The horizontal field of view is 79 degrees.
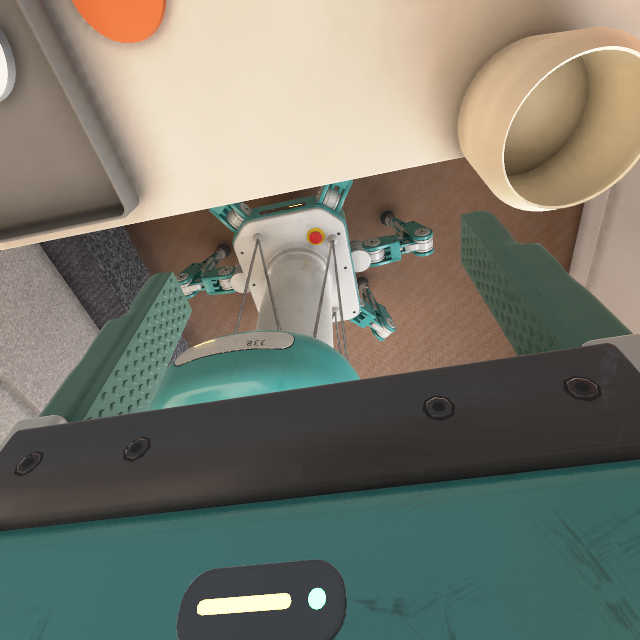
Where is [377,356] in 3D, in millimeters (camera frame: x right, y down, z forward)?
(240, 152, 1601)

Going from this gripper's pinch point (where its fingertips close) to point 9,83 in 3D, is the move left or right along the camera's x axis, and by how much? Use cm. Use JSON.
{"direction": "left", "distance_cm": 27.0}

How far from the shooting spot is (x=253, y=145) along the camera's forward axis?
1.253 feet

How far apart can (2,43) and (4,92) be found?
3.8cm

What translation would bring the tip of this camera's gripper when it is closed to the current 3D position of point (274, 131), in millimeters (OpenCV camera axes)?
(-43, -162, 223)

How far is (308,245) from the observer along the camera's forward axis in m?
0.989

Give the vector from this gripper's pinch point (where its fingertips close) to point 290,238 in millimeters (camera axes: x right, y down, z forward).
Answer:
(-73, -186, 826)

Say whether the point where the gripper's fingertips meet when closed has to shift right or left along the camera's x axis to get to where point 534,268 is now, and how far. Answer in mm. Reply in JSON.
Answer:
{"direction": "right", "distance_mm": 59}

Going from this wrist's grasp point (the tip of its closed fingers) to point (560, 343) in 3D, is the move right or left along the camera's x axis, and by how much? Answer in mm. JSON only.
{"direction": "right", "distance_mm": 53}

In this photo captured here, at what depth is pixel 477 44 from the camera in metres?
0.333

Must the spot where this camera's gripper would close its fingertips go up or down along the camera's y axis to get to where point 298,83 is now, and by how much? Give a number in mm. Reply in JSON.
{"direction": "up", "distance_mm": 194}

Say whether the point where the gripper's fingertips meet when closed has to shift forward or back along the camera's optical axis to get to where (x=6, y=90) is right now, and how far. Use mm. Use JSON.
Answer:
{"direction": "forward", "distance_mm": 187}

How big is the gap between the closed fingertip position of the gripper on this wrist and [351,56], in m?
0.283

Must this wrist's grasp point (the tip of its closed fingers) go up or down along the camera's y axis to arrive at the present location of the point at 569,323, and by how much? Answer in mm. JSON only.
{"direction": "down", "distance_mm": 22}

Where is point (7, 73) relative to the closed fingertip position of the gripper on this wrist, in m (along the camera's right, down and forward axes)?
(-0.265, -0.189, 0.177)

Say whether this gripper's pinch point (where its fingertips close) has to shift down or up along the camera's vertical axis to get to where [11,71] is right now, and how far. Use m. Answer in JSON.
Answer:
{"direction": "up", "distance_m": 0.193}

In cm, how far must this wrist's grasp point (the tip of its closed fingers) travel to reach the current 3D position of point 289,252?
83.6

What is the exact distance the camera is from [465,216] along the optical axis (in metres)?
0.136
